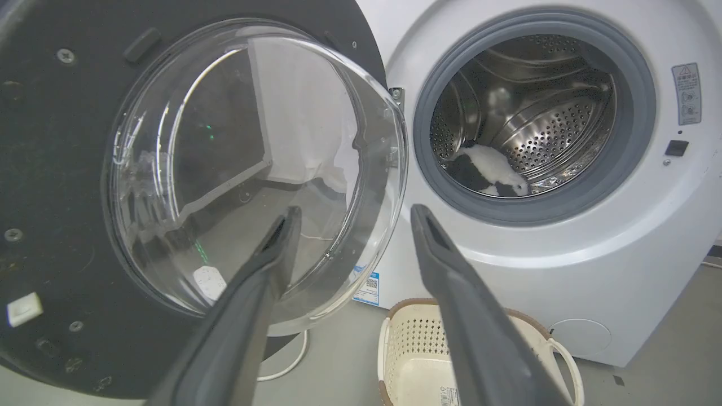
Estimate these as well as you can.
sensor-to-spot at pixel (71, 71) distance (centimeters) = 15
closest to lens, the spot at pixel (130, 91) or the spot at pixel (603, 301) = spot at pixel (130, 91)
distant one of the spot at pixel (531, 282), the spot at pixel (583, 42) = spot at pixel (531, 282)
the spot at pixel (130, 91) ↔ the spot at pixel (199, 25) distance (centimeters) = 7
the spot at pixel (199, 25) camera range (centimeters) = 19
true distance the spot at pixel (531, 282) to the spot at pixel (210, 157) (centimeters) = 57
